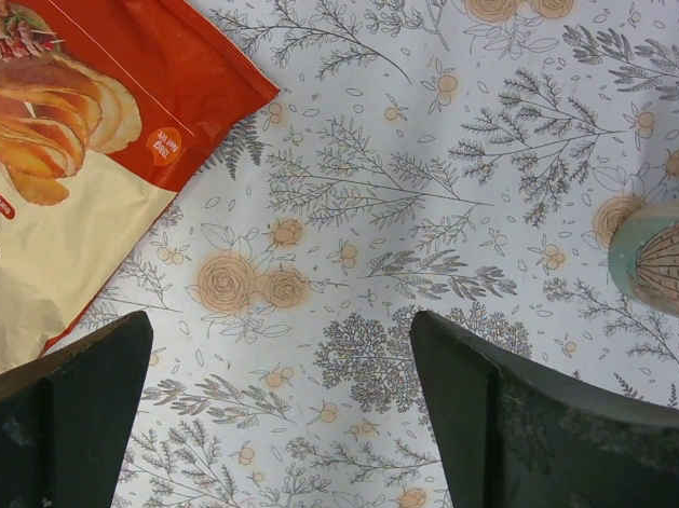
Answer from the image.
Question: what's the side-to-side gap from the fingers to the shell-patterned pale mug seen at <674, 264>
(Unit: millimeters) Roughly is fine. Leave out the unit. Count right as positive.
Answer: 225

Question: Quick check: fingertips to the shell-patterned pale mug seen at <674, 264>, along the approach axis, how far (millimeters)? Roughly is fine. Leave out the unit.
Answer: 88

